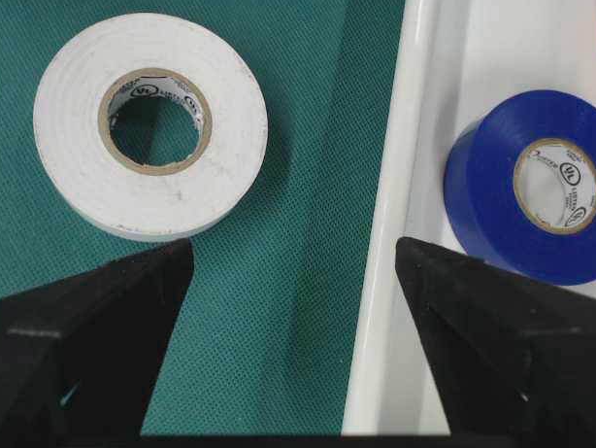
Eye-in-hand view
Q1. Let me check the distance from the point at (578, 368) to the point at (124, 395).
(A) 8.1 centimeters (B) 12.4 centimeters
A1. A

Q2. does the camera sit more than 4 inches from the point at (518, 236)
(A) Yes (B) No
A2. A

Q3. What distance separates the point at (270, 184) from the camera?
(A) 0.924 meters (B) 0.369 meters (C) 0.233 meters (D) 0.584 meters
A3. C

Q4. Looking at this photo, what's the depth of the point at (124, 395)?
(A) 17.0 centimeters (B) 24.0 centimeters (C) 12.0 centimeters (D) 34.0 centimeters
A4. C

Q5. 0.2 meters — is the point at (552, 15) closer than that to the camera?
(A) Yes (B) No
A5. B

